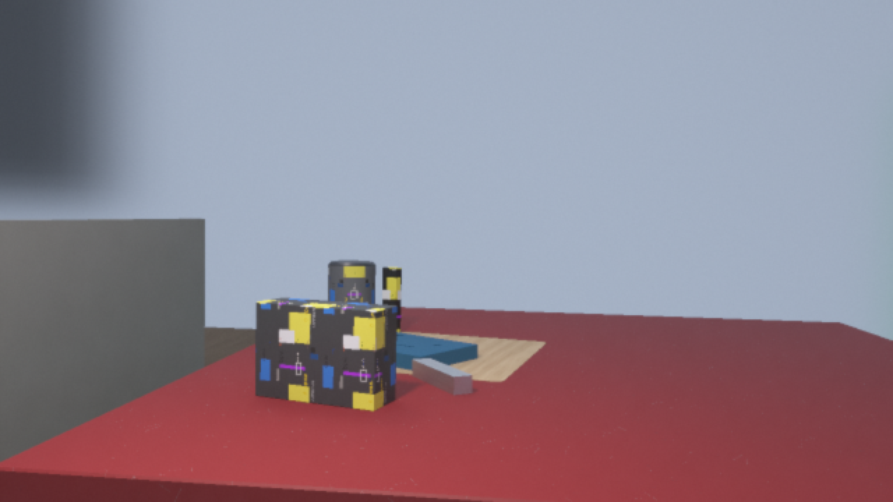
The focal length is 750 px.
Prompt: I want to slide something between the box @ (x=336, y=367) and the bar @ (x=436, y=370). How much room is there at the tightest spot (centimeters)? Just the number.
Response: 6.4

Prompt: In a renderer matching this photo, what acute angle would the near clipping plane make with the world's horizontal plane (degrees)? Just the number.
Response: 87

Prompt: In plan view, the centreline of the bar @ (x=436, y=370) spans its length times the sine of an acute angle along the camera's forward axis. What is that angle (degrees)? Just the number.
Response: 62

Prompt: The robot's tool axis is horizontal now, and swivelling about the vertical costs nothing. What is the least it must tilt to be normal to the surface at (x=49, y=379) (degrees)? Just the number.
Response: 0

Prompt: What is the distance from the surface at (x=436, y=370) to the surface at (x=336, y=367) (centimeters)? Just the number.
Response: 13.3

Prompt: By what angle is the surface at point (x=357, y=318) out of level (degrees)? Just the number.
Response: 90

